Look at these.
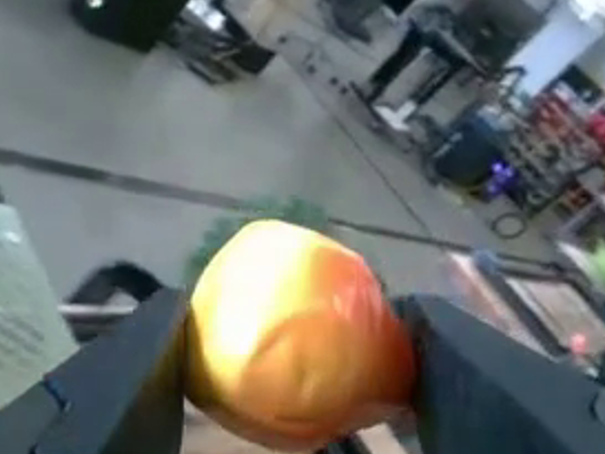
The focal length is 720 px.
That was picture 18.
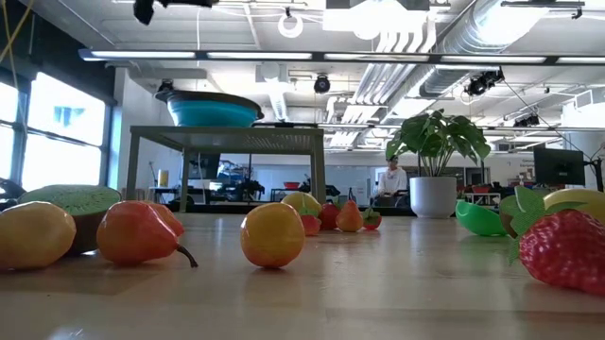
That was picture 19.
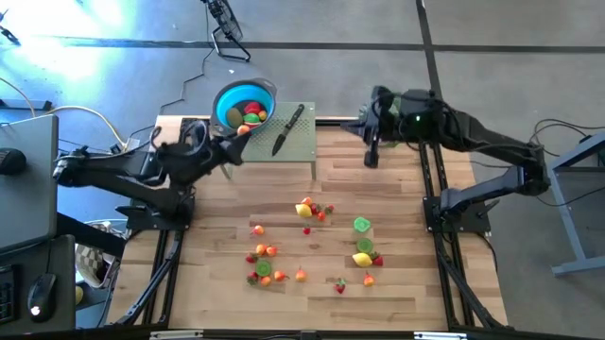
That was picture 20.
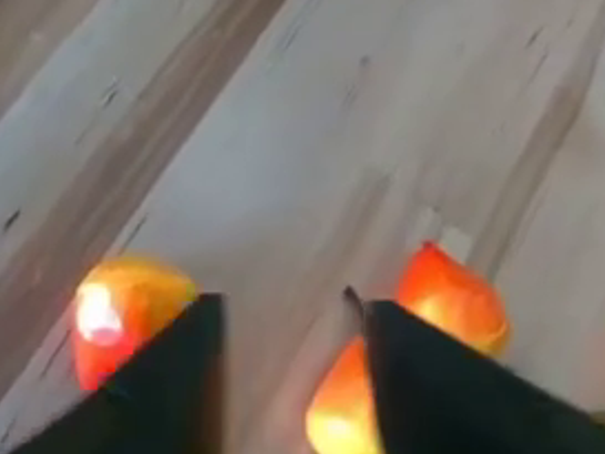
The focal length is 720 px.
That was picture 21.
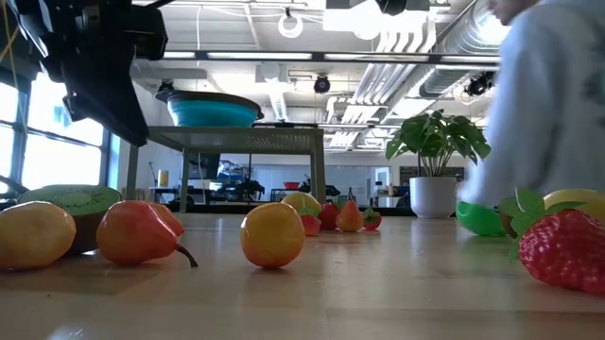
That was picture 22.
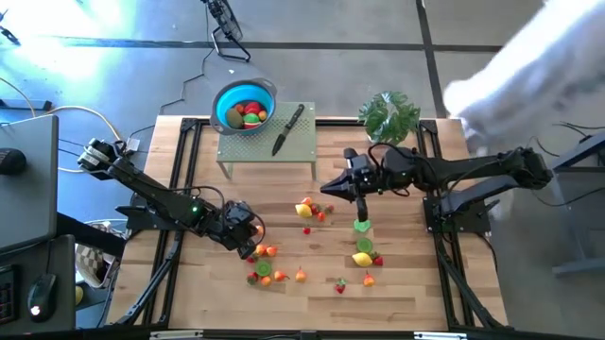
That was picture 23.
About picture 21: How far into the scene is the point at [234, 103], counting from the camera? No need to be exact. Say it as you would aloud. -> Twenty-one centimetres
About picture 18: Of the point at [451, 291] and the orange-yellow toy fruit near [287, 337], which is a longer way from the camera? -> The point at [451, 291]
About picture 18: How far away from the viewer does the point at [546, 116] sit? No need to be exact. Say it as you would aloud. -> Five hundred ninety centimetres
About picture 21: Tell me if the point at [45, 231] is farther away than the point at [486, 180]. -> No
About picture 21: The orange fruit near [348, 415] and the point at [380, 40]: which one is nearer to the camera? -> The orange fruit near [348, 415]
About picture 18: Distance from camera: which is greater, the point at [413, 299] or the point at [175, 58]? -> The point at [175, 58]
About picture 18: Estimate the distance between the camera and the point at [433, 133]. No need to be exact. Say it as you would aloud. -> Six hundred twenty-four centimetres
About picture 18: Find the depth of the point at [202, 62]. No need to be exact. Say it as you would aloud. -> Four hundred fifty-three centimetres
